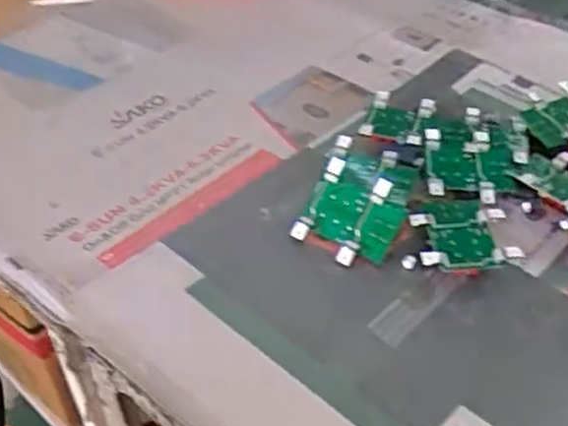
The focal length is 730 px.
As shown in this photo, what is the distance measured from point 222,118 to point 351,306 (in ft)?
1.236

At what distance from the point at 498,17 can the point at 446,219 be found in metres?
0.571

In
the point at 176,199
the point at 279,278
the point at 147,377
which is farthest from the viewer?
the point at 176,199

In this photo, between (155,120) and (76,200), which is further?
(155,120)

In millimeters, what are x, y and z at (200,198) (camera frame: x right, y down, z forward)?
(-103, -18, 906)

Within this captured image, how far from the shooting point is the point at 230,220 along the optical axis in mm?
893

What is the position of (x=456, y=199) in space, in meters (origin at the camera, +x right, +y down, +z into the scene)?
(0.213, -0.017, 0.885)

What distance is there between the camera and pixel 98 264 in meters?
0.834

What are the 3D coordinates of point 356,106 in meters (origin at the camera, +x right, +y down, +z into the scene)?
(0.105, -0.153, 1.042)

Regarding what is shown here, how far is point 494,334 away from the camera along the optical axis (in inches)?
29.73

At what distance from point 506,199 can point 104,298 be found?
49.3 centimetres

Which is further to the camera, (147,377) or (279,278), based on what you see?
(279,278)

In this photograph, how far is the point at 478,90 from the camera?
1069mm

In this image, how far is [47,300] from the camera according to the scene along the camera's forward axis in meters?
0.789

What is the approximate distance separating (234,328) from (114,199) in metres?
0.254

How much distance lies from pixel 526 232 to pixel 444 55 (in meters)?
0.400

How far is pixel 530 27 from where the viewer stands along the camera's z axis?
1280 mm

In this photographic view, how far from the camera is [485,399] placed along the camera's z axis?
704 millimetres

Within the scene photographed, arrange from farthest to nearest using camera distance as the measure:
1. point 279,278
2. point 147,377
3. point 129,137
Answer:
1. point 129,137
2. point 279,278
3. point 147,377

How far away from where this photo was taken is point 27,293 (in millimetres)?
799

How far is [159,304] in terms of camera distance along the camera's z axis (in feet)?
2.605

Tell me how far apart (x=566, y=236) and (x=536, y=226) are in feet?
0.125

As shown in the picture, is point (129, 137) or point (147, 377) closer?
point (147, 377)
